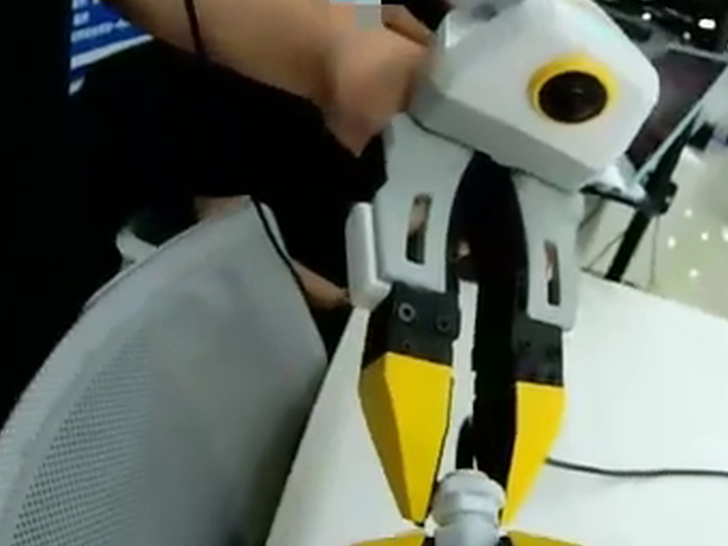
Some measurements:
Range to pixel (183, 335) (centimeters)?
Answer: Approximately 29.8 cm.
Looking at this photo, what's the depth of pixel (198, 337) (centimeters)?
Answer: It's 30.9 cm away.
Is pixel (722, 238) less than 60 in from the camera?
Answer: No.
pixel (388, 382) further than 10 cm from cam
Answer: Yes.
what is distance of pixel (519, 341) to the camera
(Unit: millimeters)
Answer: Estimated at 146 mm.
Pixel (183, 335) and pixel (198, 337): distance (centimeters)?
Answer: I'd say 1.4 cm.
